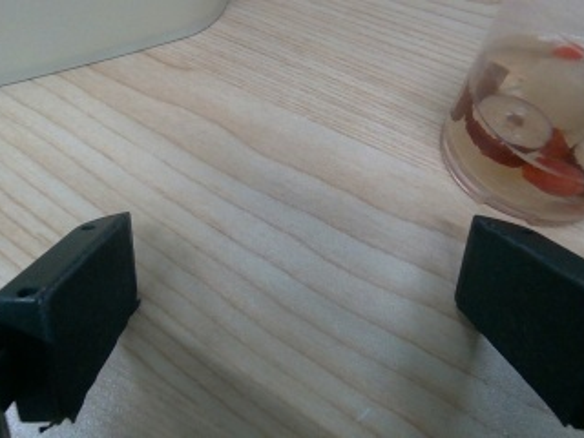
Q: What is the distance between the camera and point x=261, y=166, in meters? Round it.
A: It's roughly 0.12 m from the lens.
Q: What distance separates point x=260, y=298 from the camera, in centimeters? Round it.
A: I'd say 10 cm.
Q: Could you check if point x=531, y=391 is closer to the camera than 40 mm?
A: No
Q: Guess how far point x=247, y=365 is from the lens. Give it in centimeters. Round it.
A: About 9 cm.
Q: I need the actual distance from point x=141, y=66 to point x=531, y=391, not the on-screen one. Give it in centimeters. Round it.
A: Approximately 15 cm.
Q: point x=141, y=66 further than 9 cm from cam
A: Yes
